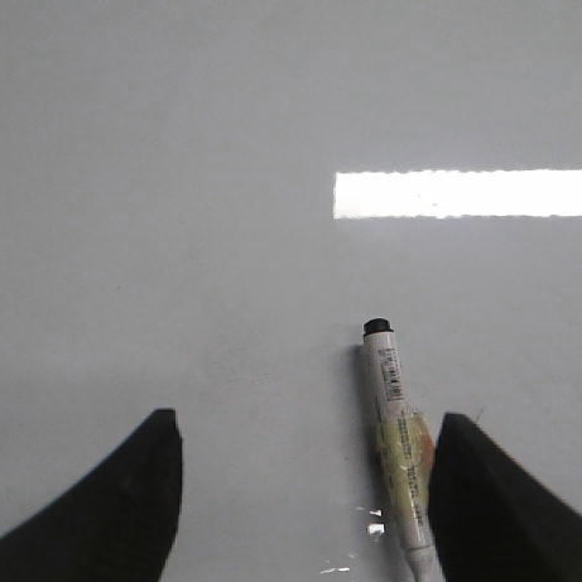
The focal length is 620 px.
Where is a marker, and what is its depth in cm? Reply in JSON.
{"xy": [405, 445], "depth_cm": 29.2}
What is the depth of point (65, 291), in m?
0.331
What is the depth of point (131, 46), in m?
0.379
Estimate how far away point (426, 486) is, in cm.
29.2
